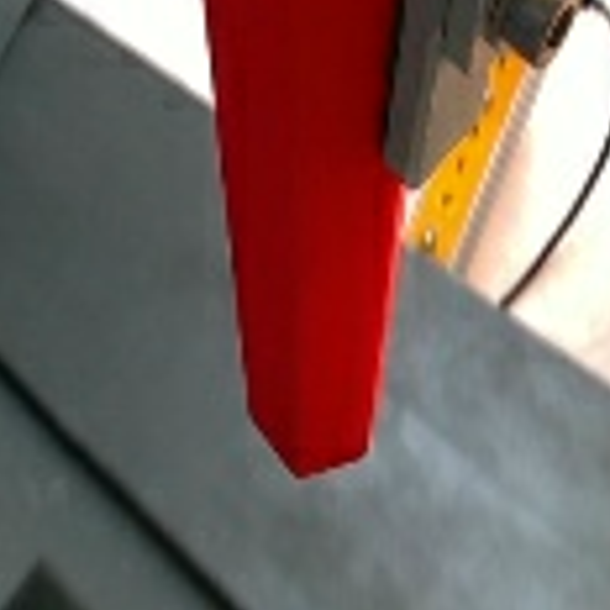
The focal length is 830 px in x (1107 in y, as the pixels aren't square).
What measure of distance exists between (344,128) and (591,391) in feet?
1.18

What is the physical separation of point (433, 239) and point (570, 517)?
0.19 m

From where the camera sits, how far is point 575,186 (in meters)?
0.57

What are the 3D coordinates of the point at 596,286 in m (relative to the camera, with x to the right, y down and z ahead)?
(0.197, -0.010, 0.564)

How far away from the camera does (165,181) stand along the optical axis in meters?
0.53

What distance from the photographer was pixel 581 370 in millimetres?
463

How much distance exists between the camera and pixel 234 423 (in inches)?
17.36

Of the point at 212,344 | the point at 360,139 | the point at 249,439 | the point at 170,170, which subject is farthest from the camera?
the point at 170,170

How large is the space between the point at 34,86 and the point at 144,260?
158 millimetres

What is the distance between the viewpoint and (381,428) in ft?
1.45

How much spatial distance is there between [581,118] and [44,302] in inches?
14.58

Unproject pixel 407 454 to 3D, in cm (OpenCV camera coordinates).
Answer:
(5.2, 5.7, 43.3)

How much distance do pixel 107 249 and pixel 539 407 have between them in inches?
10.19

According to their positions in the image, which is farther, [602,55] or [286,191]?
[602,55]

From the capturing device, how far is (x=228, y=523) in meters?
0.41

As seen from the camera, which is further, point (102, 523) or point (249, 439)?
point (249, 439)

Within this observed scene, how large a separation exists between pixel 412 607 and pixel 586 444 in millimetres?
117

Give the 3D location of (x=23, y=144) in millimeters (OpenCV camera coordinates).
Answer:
(-190, -81, 544)

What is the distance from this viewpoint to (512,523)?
16.39 inches

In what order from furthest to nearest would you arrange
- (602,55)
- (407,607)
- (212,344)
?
(602,55), (212,344), (407,607)

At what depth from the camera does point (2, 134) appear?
551mm

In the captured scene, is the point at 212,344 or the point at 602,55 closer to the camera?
the point at 212,344

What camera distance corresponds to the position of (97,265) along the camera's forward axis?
493 mm
